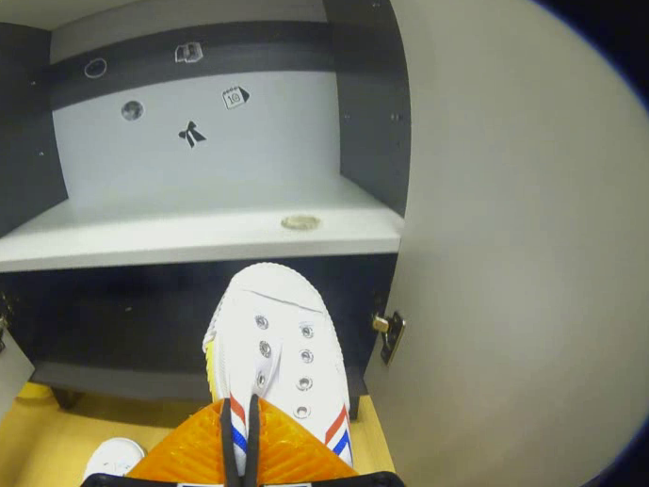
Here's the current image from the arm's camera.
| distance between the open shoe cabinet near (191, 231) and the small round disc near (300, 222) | 99 millimetres |
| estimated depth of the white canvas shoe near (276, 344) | 148 millimetres |
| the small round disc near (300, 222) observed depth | 273 millimetres |
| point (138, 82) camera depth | 352 millimetres |
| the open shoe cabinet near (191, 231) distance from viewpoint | 242 millimetres |
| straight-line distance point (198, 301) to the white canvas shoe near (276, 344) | 323 millimetres |
